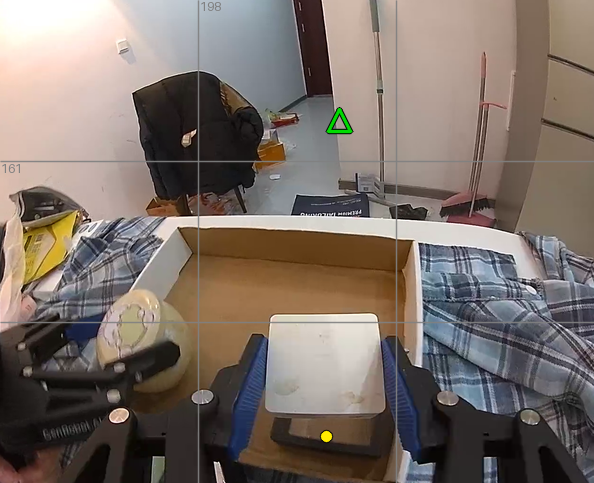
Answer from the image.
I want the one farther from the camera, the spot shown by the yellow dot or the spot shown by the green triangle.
The spot shown by the green triangle is deeper.
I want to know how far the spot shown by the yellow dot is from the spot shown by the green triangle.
157.4 cm
